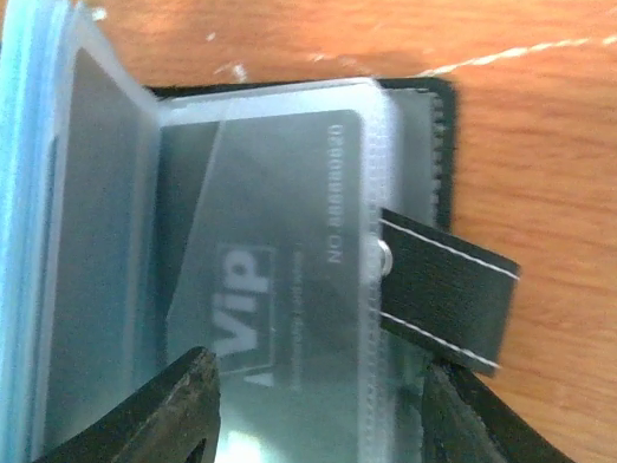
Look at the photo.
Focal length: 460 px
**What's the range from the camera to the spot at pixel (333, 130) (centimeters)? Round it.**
Close to 9 centimeters.

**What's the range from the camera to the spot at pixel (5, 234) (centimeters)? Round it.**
Close to 7 centimeters.

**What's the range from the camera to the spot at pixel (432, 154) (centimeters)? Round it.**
Close to 10 centimeters.

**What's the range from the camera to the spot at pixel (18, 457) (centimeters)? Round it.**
Close to 7 centimeters.

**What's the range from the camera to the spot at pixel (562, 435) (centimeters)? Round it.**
Close to 10 centimeters.

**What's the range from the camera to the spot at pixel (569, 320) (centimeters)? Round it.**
Close to 9 centimeters.

